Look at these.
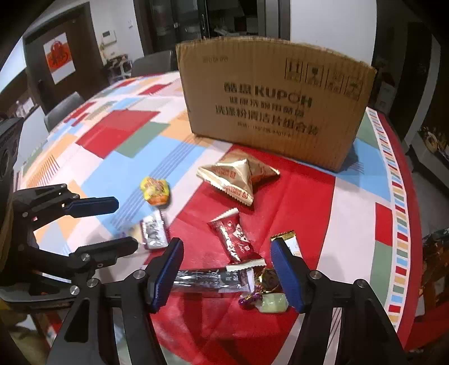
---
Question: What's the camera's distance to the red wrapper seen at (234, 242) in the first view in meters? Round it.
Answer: 0.15 m

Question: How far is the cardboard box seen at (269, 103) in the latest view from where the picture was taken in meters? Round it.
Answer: 0.17 m

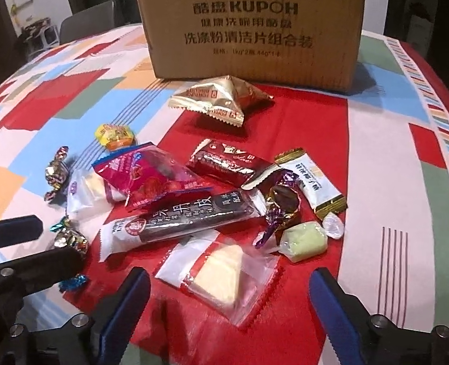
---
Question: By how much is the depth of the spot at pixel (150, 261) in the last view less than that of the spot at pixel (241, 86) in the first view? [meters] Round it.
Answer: 0.03 m

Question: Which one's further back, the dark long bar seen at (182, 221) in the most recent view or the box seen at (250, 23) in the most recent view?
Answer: The box

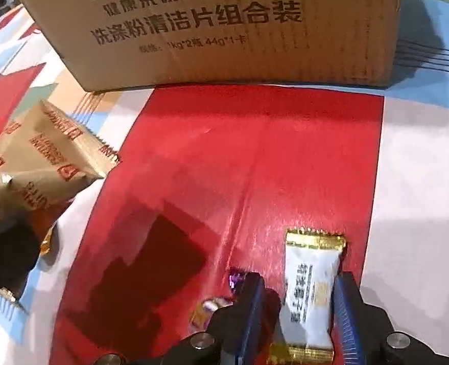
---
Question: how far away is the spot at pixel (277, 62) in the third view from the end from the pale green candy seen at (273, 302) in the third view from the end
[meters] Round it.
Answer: 0.22 m

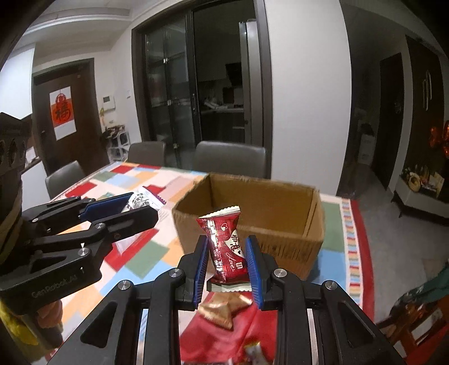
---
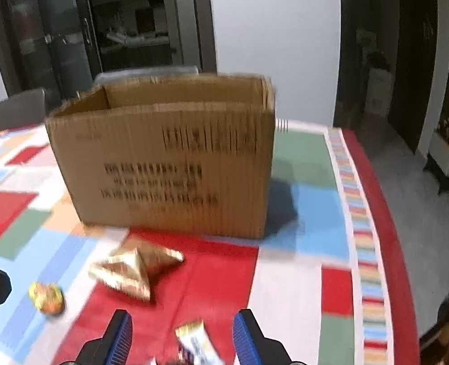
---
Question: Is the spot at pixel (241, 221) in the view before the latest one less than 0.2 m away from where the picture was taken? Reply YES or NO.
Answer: NO

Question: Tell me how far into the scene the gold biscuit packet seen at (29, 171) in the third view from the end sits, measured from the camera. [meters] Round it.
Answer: 0.09 m

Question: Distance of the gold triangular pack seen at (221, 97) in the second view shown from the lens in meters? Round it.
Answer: 0.19 m

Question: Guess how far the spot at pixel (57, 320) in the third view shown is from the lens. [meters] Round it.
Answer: 0.16 m

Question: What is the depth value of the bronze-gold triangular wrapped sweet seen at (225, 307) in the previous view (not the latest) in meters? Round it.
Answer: 0.23 m

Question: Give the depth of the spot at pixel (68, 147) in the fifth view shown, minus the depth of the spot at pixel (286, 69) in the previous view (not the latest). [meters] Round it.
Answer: -0.69 m

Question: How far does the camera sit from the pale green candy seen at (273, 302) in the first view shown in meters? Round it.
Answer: 0.12 m

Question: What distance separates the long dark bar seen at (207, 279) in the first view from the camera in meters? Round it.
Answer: 0.13 m

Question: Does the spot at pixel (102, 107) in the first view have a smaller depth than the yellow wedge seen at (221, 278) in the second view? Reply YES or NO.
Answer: NO

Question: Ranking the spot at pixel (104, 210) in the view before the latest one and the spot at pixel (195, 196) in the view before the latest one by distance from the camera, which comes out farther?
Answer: The spot at pixel (195, 196) in the view before the latest one

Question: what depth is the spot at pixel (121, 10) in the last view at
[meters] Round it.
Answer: 3.25 m

